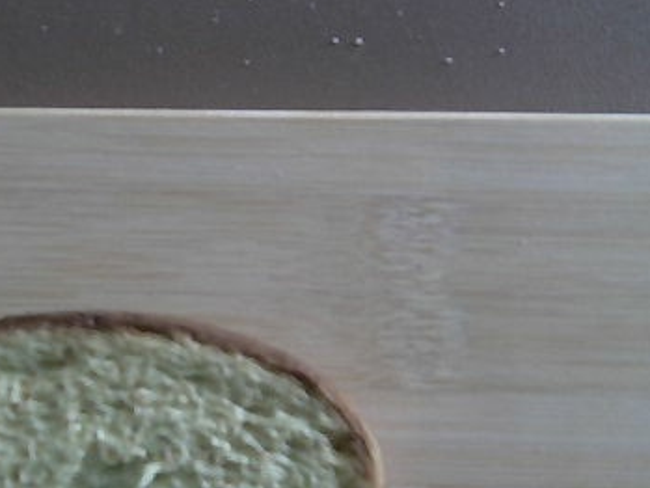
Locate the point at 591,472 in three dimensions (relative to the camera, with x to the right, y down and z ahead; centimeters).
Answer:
(5.2, 4.5, 17.3)

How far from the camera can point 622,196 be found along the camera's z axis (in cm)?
17.6

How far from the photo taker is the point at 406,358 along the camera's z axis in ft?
0.562

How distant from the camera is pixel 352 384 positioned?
0.170 meters

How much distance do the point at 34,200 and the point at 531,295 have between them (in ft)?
0.329

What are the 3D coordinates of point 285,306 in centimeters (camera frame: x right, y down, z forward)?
(-0.8, 1.2, 17.0)

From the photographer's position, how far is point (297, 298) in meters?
0.170

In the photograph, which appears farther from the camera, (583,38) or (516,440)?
(583,38)

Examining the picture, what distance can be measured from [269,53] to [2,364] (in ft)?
0.288

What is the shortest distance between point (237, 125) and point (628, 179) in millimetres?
78

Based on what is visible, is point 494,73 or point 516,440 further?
point 494,73

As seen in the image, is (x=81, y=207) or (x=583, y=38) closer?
(x=81, y=207)

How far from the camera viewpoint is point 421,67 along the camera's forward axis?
191mm

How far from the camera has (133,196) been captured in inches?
6.67

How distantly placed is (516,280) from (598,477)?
0.138ft

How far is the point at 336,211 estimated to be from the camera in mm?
172

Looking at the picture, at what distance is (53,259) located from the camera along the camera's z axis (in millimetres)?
168

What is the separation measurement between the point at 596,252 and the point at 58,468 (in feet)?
0.362

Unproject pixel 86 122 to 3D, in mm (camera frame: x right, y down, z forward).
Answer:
(-48, -24, 170)

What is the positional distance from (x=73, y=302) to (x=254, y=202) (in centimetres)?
4.1

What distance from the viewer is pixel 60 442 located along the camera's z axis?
0.146 meters
